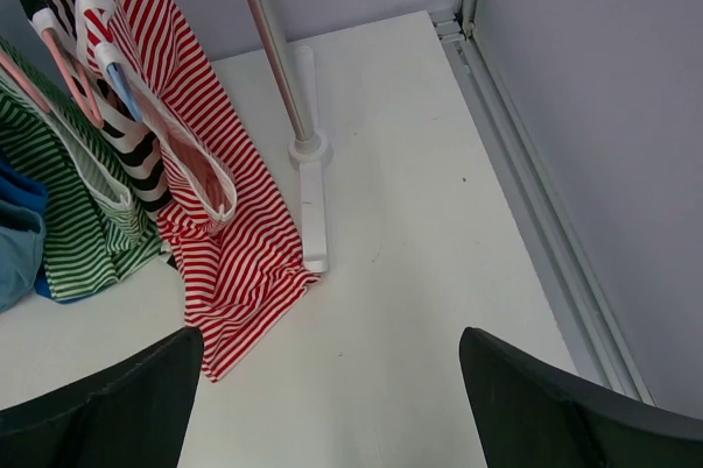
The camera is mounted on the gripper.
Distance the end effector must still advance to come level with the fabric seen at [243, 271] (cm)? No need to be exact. 26 centimeters.
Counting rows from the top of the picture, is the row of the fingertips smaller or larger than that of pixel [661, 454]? Smaller.
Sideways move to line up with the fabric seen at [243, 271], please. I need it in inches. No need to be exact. Left by 4 inches.
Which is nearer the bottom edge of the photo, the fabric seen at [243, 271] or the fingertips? The fingertips.
